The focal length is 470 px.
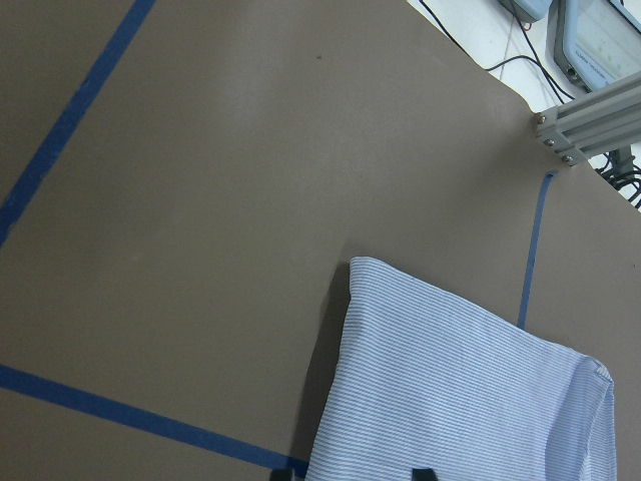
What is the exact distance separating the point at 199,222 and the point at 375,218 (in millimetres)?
140

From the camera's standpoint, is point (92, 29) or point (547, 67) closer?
point (92, 29)

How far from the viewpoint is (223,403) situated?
0.915 feet

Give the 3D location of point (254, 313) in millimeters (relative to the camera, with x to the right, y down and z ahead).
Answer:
(-42, 45, 300)

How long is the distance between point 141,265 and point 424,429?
0.766 feet

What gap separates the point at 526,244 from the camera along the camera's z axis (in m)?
0.458

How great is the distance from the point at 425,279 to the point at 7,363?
287 mm

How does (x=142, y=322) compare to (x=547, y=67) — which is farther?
(x=547, y=67)

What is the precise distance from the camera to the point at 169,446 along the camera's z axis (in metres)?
0.259

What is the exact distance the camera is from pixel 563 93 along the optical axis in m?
0.715

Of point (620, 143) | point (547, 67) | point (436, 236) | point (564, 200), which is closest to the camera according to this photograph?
point (436, 236)

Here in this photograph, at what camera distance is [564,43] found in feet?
2.390

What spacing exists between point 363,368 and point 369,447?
0.054m

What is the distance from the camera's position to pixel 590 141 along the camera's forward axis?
0.474 m

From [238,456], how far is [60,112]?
0.733ft

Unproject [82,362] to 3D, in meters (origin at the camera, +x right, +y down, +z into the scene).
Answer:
(-0.125, 0.063, 0.245)

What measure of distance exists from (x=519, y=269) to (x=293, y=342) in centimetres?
25.0

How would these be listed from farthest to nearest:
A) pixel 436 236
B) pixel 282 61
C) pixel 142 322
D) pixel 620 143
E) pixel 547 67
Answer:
pixel 547 67 → pixel 620 143 → pixel 436 236 → pixel 282 61 → pixel 142 322

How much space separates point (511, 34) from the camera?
694 millimetres

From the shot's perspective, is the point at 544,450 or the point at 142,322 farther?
the point at 544,450

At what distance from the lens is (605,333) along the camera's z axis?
1.652ft

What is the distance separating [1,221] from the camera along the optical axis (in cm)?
23.7

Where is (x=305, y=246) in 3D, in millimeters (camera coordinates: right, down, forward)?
(-11, 2, 328)
